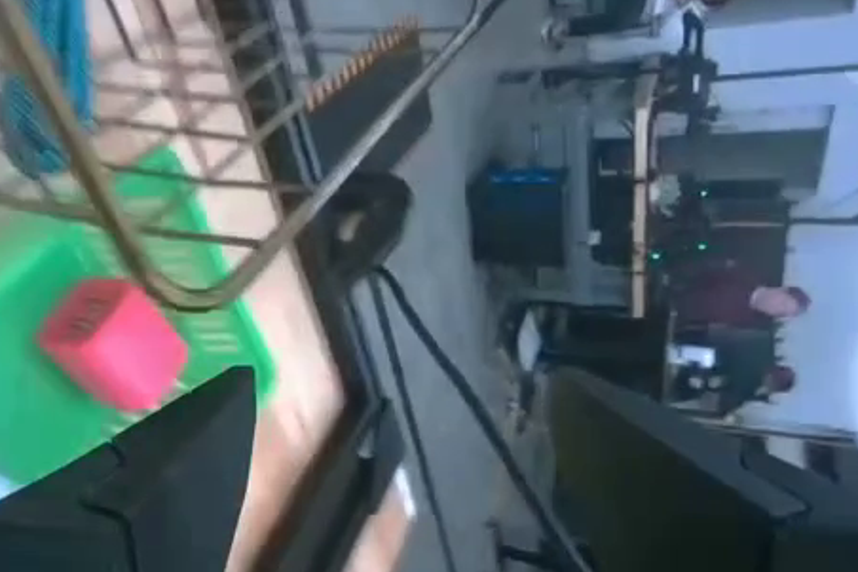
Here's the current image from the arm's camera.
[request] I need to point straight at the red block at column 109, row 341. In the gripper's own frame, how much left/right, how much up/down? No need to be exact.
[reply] left by 9 cm / down by 4 cm
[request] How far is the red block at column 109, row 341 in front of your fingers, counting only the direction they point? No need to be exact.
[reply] 9 cm
